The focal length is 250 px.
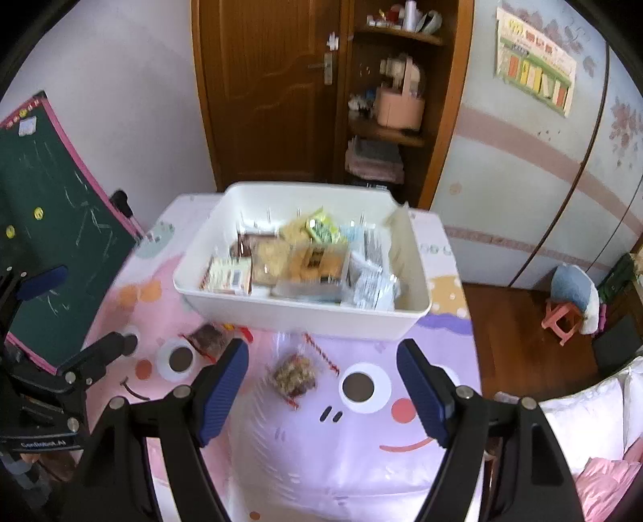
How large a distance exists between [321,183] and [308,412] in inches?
60.42

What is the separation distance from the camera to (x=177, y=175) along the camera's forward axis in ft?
3.745

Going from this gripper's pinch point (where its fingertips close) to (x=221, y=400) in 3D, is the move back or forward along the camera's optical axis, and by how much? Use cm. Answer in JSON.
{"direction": "back", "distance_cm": 4.9}

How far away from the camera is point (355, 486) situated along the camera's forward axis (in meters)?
0.200

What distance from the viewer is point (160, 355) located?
0.291m

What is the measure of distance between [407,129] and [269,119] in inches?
34.36

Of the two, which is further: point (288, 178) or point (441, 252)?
point (288, 178)

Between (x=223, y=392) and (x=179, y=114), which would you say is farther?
(x=179, y=114)

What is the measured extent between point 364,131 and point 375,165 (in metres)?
0.303

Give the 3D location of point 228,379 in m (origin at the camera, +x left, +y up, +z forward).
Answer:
(0.039, -0.042, 0.090)

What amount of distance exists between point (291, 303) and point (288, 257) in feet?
0.350

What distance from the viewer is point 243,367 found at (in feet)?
0.353

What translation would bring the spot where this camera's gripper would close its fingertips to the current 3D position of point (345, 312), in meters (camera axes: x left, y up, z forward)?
(-0.023, -0.001, 0.128)

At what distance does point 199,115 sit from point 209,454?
168.2 centimetres

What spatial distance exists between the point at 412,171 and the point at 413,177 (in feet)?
0.124

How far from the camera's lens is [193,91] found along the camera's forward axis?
3.315ft

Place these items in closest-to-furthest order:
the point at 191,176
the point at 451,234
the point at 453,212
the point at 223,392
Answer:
the point at 223,392
the point at 453,212
the point at 451,234
the point at 191,176

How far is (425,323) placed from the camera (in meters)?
0.339

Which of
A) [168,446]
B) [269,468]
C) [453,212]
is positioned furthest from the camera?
[453,212]

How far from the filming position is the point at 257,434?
0.238 m

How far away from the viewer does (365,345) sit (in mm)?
318

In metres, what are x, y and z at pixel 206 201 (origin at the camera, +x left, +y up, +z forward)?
(0.283, 0.184, 0.534)

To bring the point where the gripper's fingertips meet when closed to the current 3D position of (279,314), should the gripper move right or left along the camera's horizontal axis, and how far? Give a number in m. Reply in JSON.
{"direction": "left", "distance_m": 0.050}

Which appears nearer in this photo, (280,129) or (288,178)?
(280,129)

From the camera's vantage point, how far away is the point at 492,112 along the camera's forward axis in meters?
0.546

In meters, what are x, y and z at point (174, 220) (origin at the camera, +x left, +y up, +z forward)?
(0.347, 0.132, 0.489)

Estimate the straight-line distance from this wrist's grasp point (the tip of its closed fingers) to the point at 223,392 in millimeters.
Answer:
62
